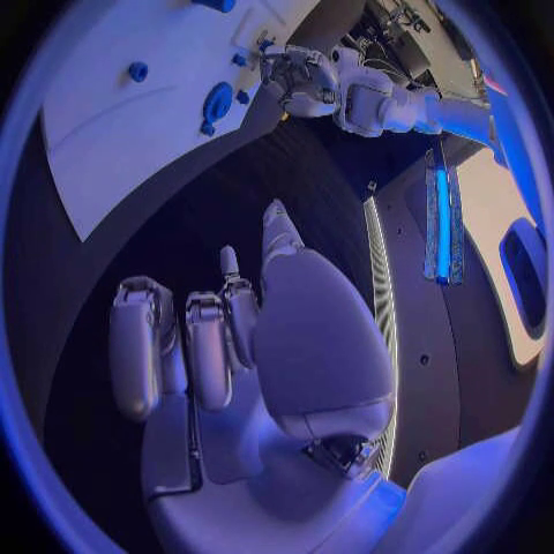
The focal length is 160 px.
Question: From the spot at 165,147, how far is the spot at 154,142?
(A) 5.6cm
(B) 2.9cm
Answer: B

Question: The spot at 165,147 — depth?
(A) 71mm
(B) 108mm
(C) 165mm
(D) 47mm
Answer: C

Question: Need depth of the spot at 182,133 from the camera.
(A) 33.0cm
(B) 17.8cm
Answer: B

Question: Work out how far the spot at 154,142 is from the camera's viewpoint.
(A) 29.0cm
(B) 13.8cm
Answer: B

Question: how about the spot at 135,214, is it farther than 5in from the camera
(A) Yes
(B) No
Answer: A

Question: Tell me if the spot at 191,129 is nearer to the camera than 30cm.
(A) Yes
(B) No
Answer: A

